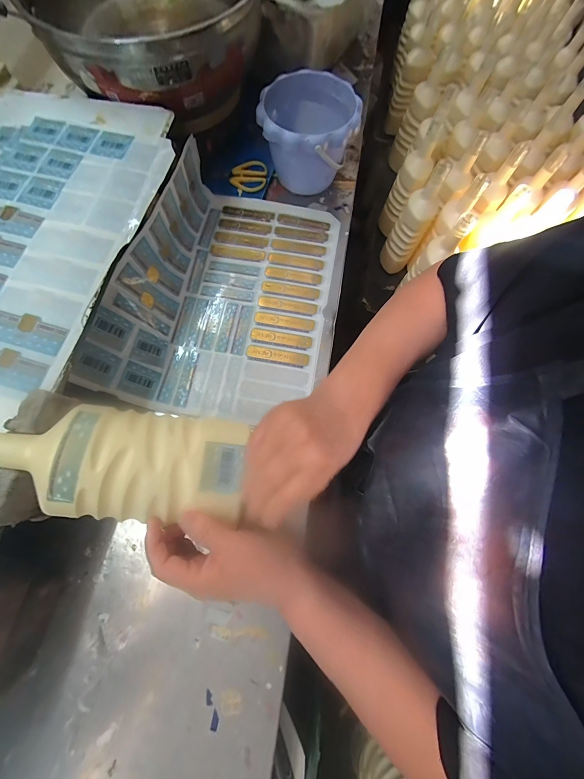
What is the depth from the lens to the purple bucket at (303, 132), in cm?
50.5
